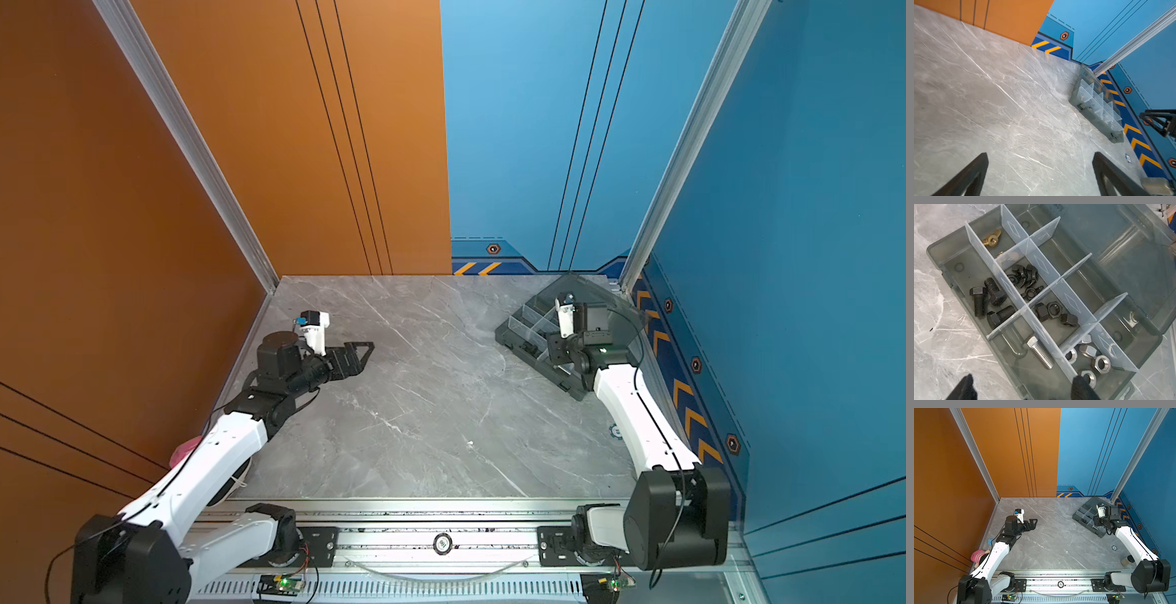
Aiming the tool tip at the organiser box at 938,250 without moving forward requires 0.123 m left and 0.008 m up.
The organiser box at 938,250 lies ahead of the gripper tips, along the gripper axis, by 0.201 m.
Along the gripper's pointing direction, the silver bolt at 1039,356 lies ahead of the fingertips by 0.124 m.
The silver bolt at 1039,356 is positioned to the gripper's right.
